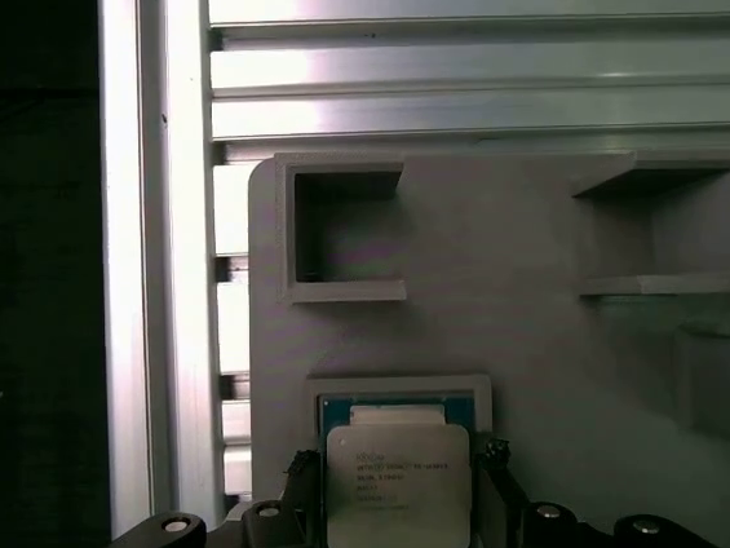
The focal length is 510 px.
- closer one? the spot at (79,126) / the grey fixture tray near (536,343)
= grey fixture tray near (536,343)
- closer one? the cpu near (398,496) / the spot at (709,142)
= cpu near (398,496)
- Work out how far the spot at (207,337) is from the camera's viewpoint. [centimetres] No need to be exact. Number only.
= 17
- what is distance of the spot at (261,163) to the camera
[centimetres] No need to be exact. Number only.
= 17
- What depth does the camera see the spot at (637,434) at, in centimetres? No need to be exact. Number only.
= 17
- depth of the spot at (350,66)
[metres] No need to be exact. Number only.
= 0.18
